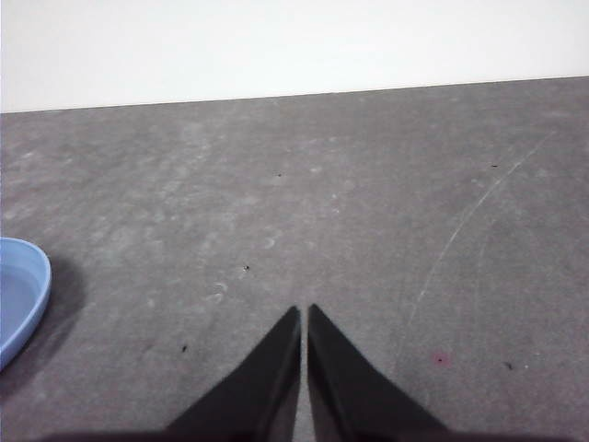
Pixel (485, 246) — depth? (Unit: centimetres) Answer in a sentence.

From the lens, pixel (485, 246) is about 32.8 cm away.

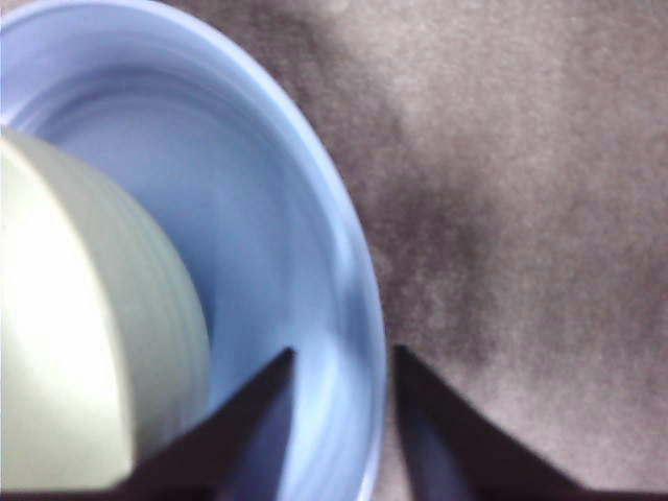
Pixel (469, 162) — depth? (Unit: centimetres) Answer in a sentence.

From the lens, pixel (469, 162) is about 12.6 cm away.

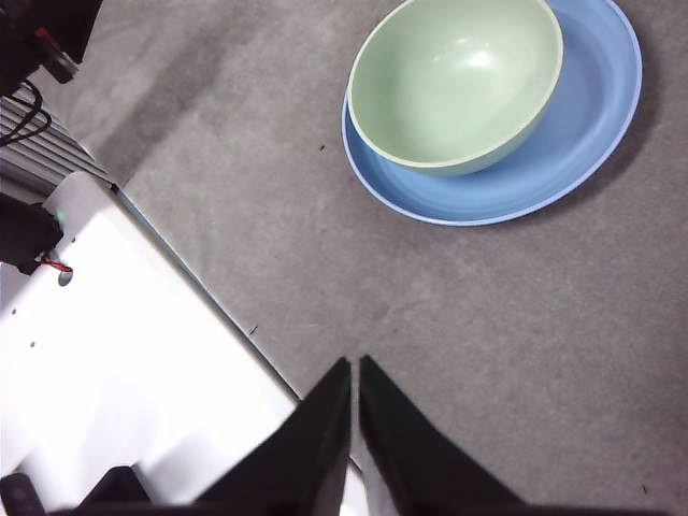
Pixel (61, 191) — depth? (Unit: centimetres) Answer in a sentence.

From the lens, pixel (61, 191) is about 51.8 cm away.

